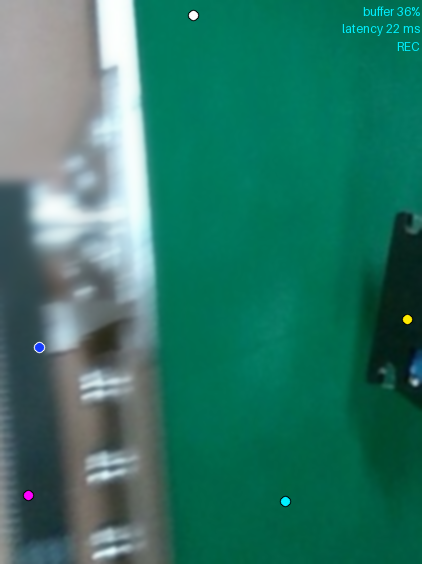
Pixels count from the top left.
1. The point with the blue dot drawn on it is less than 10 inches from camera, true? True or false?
True.
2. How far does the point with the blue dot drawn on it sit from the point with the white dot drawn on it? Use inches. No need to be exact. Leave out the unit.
3
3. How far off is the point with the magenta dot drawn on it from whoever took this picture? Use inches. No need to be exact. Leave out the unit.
6
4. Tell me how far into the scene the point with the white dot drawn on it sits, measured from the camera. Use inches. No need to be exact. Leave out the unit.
6
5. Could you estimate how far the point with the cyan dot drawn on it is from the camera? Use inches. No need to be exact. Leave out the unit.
6
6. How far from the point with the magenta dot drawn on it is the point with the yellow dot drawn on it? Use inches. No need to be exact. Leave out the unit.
3
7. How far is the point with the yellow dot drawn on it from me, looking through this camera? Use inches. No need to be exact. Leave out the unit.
6
